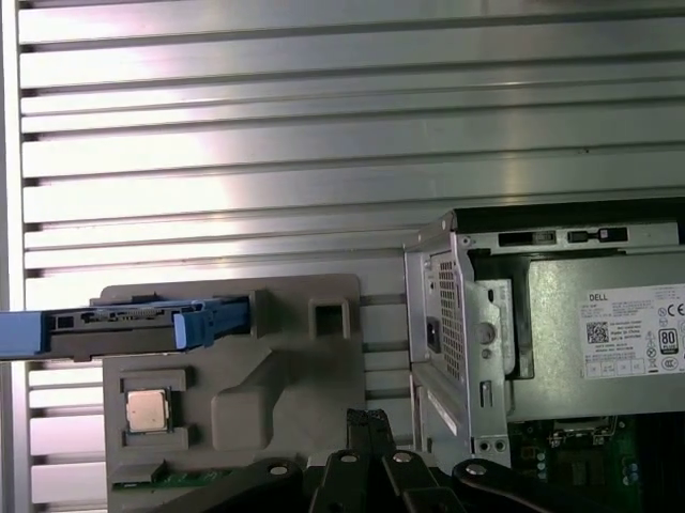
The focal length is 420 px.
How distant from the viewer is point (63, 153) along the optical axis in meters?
0.367

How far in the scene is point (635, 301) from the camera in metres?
0.201

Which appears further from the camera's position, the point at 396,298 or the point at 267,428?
the point at 396,298

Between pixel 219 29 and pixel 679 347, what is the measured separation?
0.401 meters

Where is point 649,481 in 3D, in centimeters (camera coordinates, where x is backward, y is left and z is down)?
(-33.2, -24.3, 17.5)

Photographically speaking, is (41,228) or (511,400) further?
(41,228)

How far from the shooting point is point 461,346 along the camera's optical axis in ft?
0.633

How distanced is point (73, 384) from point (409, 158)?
34.7cm

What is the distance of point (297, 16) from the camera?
1.208 ft

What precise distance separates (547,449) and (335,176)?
28.1 centimetres

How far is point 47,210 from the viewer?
0.365 meters

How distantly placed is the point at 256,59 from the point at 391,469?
0.357 m

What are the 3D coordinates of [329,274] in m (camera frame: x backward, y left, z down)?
(-0.355, 0.011, 0.011)

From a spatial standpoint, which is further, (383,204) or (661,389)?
(383,204)

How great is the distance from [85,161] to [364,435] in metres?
0.354

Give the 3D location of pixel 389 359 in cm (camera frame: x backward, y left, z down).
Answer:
(-35.7, -3.9, 8.3)

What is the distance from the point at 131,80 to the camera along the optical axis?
0.368 m

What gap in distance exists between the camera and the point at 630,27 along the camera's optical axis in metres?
0.367

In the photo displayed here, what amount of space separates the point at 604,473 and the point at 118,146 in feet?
1.598

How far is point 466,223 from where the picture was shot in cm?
18.9

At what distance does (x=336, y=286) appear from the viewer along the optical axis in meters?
0.355
